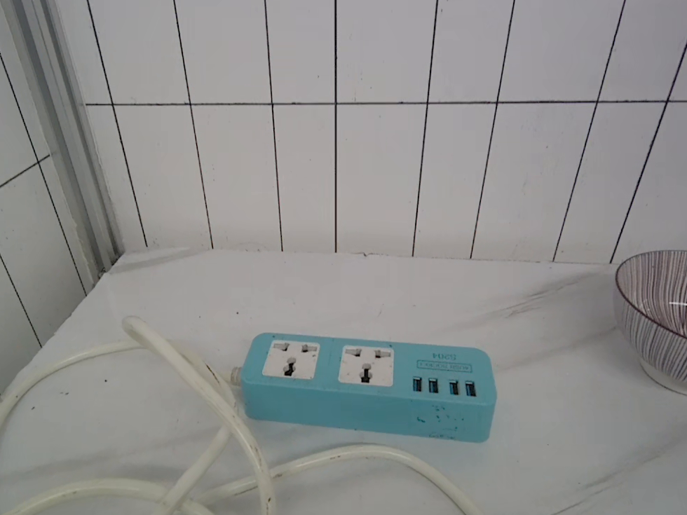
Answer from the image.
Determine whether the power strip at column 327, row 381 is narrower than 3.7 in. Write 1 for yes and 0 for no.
1
